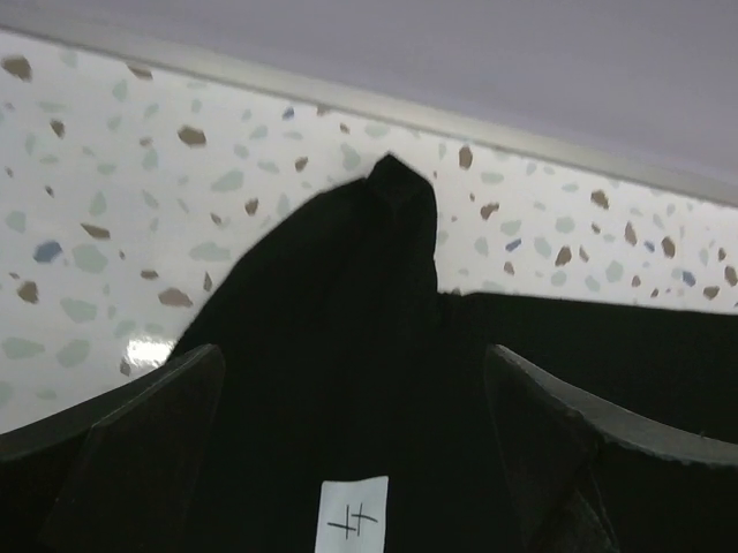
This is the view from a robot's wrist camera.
What depth does the camera see the point at [223, 256] at, in millimeters? Digits only. -> 300
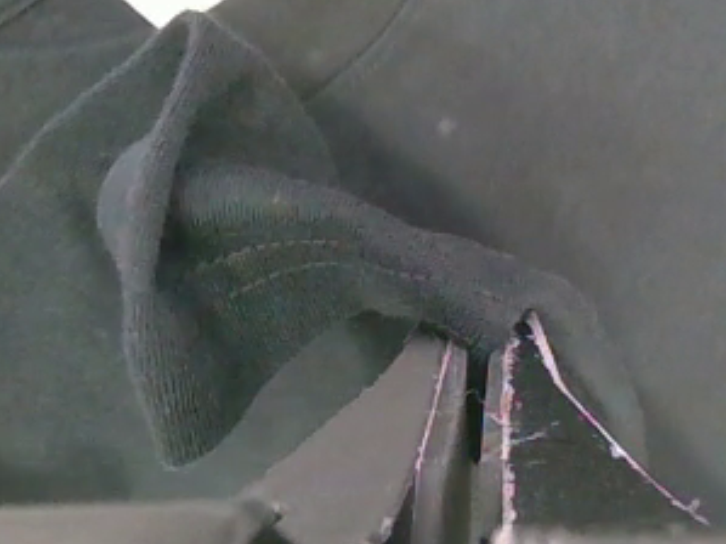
What depth does the camera see the point at [671, 54] at, in millimeters? Digits only. -> 197
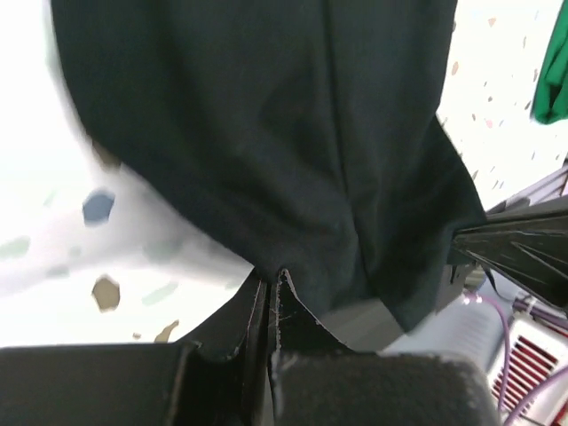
What depth does the camera see the point at [116, 268] at, in millimeters? Digits only. -> 167
